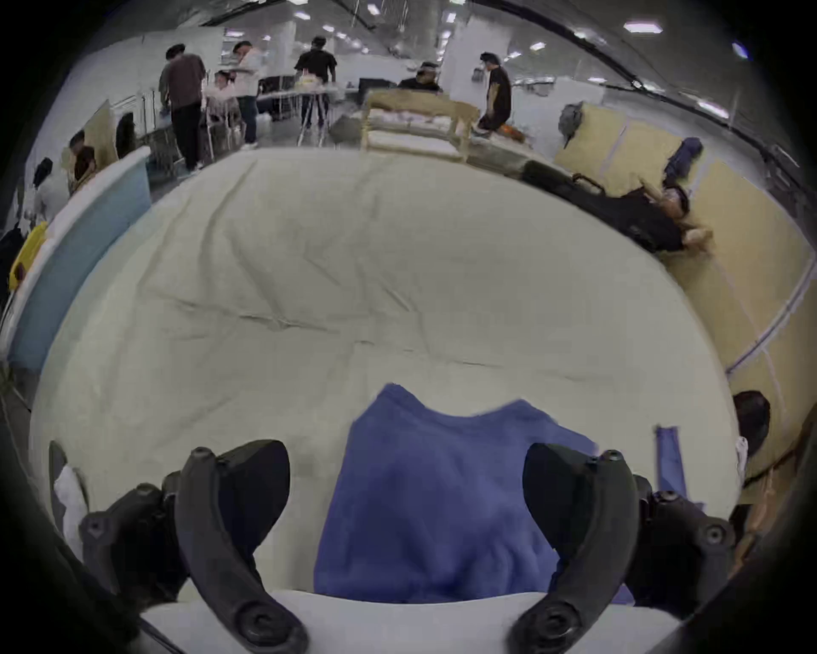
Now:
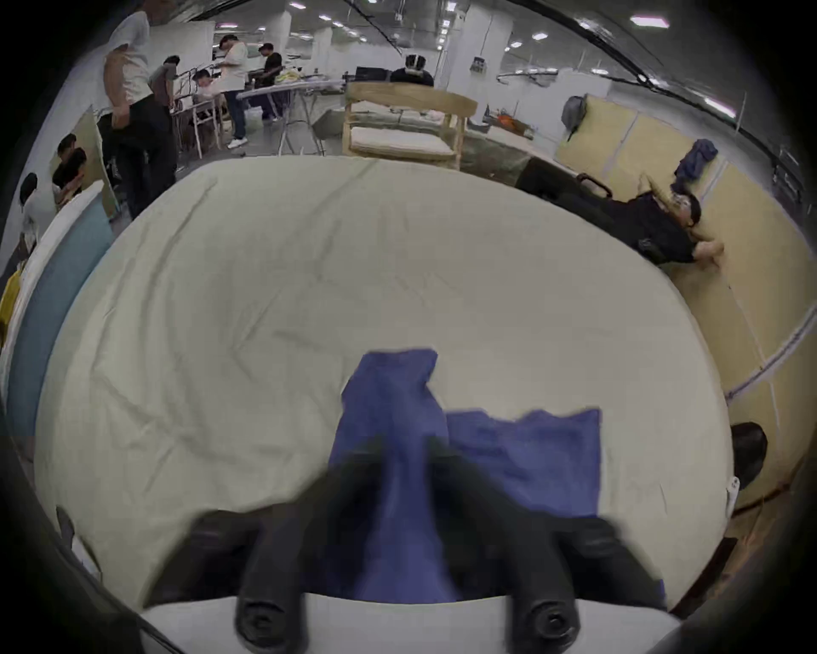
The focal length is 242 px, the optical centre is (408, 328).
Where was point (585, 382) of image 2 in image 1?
[588, 308]
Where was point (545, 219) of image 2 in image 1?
[544, 204]
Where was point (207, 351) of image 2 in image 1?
[278, 261]
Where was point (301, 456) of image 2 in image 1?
[371, 327]
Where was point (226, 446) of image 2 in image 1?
[297, 324]
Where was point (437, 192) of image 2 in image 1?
[454, 178]
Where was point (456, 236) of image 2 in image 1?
[473, 206]
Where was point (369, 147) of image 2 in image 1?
[387, 146]
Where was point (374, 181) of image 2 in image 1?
[401, 168]
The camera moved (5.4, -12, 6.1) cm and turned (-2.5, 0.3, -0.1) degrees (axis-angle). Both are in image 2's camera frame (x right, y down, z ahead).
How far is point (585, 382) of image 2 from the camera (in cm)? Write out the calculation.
Same point in image 1: (588, 308)
Lens distortion: too large to triangulate
Depth ≈ 26.5 cm
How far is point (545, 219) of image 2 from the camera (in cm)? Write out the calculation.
Same point in image 1: (544, 204)
Lens distortion: too large to triangulate
Depth ≈ 53.1 cm
